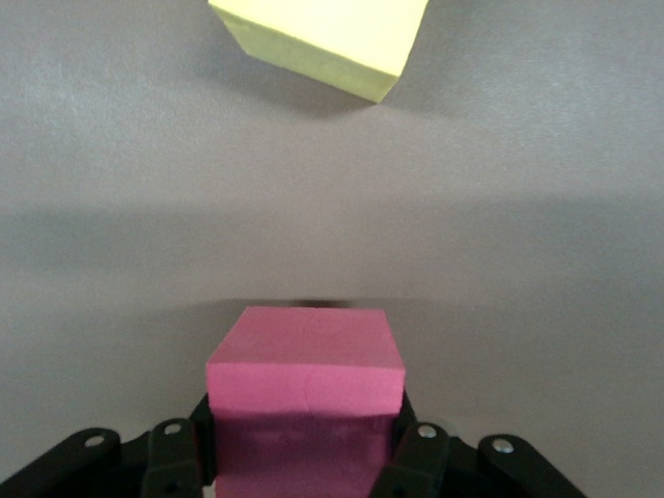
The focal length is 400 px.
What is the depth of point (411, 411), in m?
0.13
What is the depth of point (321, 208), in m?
0.20
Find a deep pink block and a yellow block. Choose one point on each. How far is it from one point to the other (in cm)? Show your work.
Deep pink block: at (305, 381), depth ≈ 12.1 cm
Yellow block: at (349, 44), depth ≈ 12.5 cm
Gap in the image plane ≈ 10.5 cm
Depth gap = 12.5 − 12.1 = 0.4 cm
Distance = √(gap in the image plane² + depth gap²) = √(10.5² + 0.4²) = 10.5 cm
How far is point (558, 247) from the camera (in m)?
0.20
